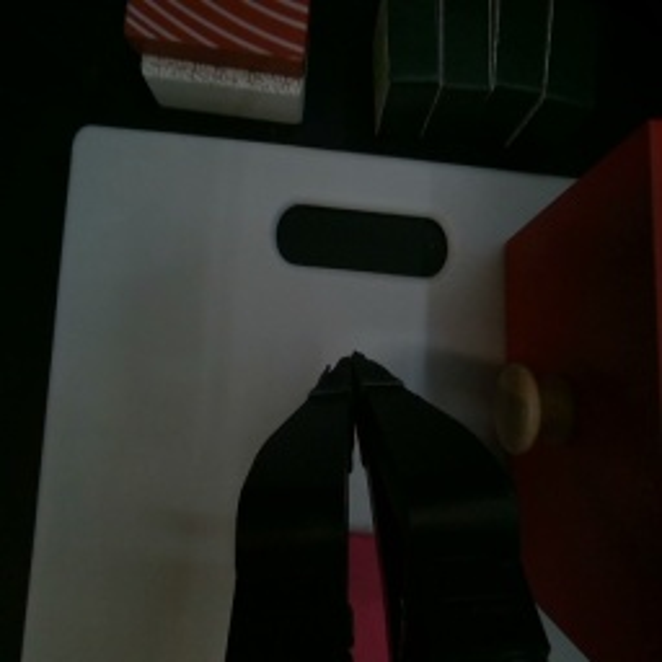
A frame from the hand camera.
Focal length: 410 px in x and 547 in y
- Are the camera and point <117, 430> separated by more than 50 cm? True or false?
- False.
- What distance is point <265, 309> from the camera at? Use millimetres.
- Around 197 mm.
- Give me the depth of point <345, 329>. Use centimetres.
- Around 19.7 cm.
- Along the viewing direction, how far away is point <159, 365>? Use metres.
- Around 0.194 m.
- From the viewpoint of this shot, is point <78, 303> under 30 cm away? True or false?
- True.
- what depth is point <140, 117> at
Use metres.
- Around 0.208 m.
